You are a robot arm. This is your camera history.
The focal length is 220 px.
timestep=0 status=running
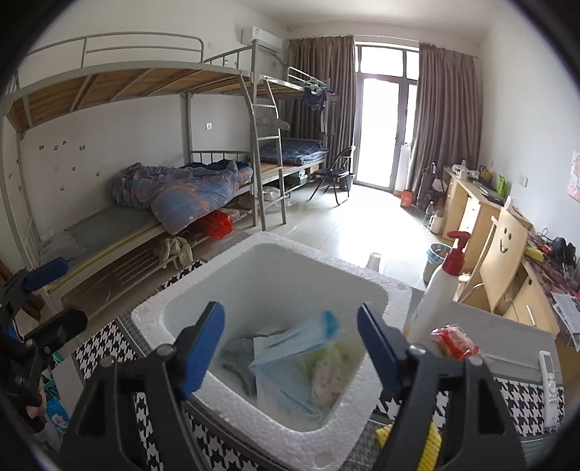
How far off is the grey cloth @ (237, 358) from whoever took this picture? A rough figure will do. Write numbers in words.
Twenty-three centimetres.

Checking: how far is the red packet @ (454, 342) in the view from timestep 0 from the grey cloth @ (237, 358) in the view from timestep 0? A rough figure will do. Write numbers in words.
Thirty-three centimetres.

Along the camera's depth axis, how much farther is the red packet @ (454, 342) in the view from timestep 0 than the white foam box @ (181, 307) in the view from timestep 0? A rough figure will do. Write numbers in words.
Nine centimetres.

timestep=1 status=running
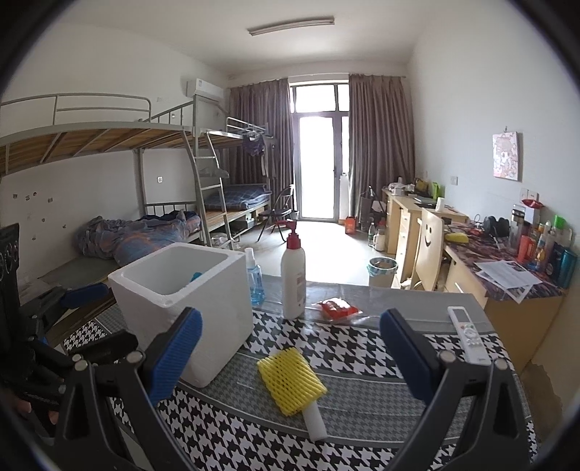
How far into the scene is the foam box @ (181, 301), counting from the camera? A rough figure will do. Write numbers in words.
Twenty-three centimetres.

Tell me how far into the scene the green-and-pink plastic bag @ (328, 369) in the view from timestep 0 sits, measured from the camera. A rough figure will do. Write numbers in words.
Nineteen centimetres.

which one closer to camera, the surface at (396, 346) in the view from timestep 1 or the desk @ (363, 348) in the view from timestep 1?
The surface at (396, 346) in the view from timestep 1.

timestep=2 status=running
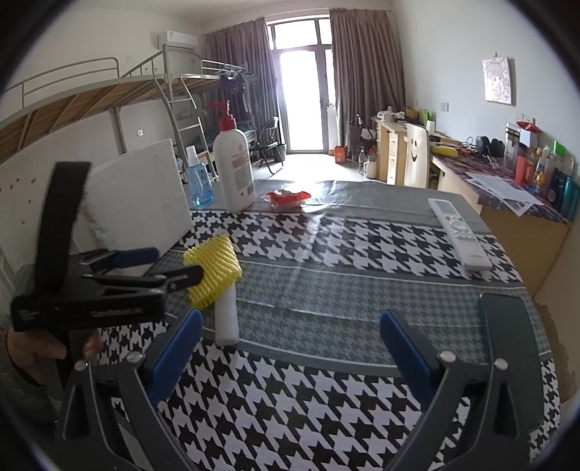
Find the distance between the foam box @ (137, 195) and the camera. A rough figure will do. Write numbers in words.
Twenty-four centimetres.

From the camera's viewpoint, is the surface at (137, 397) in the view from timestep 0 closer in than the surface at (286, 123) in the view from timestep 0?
Yes.

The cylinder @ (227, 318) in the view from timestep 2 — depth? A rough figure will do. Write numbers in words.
Nineteen centimetres.

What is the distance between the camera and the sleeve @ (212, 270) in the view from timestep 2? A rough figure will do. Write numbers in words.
Twenty-three centimetres.

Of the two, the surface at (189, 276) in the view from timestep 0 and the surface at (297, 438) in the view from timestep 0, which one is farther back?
The surface at (189, 276) in the view from timestep 0.

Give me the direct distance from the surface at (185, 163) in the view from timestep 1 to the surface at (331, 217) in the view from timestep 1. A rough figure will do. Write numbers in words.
Two hundred sixty-nine centimetres.

